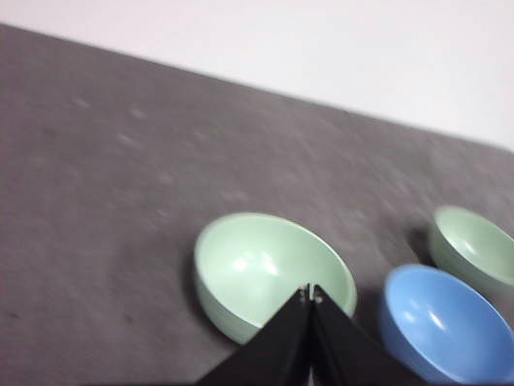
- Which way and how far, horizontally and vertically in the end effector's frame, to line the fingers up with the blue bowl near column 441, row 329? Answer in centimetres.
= 13.9 to the right / 20.8 down
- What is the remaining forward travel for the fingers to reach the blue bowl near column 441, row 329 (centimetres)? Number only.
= 27.7
